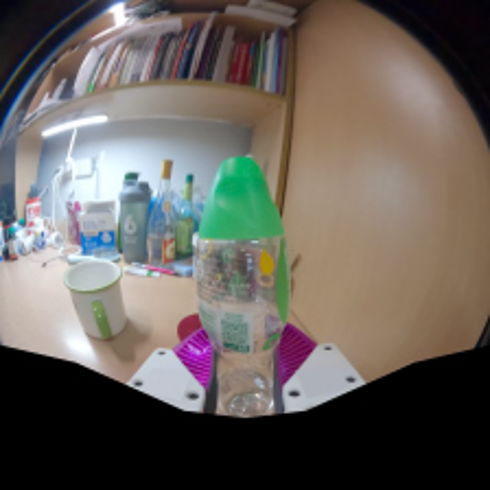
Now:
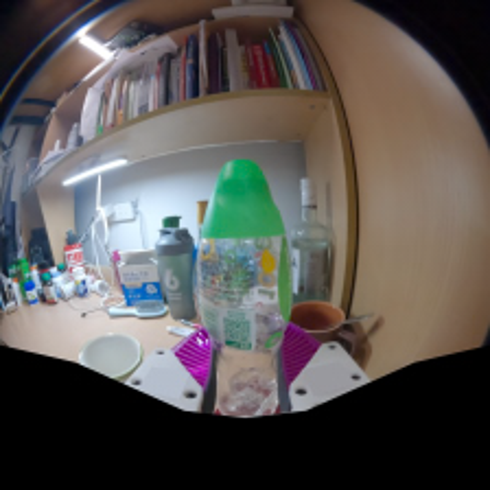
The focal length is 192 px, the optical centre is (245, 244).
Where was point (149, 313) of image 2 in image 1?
[104, 259]
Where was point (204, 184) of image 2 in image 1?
[163, 148]
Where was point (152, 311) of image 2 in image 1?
[106, 257]
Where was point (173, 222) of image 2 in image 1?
[134, 176]
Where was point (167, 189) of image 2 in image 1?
[126, 149]
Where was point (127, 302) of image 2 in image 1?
[84, 251]
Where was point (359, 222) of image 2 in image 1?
[285, 191]
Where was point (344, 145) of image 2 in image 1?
[285, 136]
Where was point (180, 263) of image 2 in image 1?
[139, 210]
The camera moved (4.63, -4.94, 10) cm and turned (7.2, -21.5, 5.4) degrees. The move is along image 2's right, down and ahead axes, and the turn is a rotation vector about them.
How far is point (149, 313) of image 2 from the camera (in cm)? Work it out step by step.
Match in image 1: (104, 259)
Lens distortion: too large to triangulate
Estimated depth: about 41.9 cm
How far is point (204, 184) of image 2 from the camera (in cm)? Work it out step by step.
Match in image 1: (163, 148)
Lens distortion: too large to triangulate
Estimated depth: about 64.6 cm
